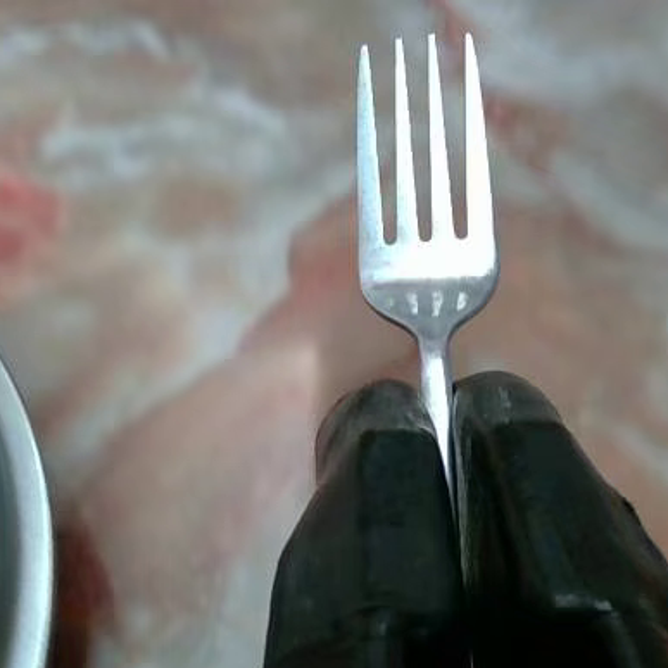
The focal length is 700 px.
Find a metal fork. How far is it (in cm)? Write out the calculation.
Position in the image: (432, 283)
Opposite edges: (359, 268), (497, 264)
Size in pixels = √((497 − 359)² + (268 − 264)²) = 138 px
Actual size ≈ 2.4 cm
Distance from the camera = focal length × actual size / size in pixels = 700 × 2.4 / 138 = 12.2 cm
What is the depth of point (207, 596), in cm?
14.0
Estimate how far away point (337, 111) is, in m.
0.242
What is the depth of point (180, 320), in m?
0.180
